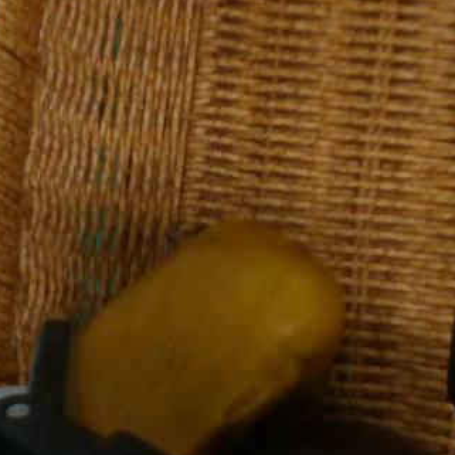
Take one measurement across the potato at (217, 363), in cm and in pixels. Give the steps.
Physical size ~ 4.8 cm
Endpoints: (146, 274), (258, 414)
Apparent size = sqrt((258 - 146)**2 + (414 - 274)**2) = 179 px
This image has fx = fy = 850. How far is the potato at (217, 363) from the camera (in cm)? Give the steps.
Distance from the camera = focal length * physical size / apparent size = 850 * 4.8 / 179 = 22.8 cm
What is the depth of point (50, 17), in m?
0.266
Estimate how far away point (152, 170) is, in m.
0.279
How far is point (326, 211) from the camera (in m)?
0.270
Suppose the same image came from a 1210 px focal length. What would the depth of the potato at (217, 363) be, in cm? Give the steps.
Distance from the camera = focal length * physical size / apparent size = 1210 * 4.8 / 179 = 32.4 cm
